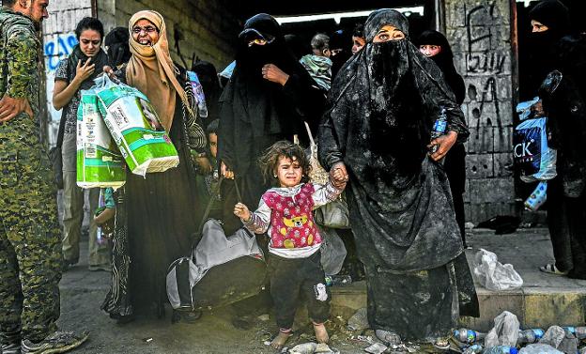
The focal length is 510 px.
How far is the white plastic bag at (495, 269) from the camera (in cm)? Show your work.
Edge pixels: (474, 254), (522, 286)
True span ~ 36.5 cm
Apparent span = sqrt((522 - 474)**2 + (286 - 254)**2) = 58 px
Distance from the camera = focal length * true span / apparent span = 510 * 36.5 / 58 = 320.9 cm
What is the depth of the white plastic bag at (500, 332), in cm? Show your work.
Edge pixels: (503, 310), (503, 346)
True span ~ 20.5 cm
Apparent span = 346 - 310 = 36 px
Distance from the camera = focal length * true span / apparent span = 510 * 20.5 / 36 = 290.4 cm
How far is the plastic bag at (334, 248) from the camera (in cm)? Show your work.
Edge pixels: (331, 228), (333, 276)
True span ~ 30.9 cm
Apparent span = sqrt((333 - 331)**2 + (276 - 228)**2) = 48 px
Distance from the camera = focal length * true span / apparent span = 510 * 30.9 / 48 = 328.3 cm
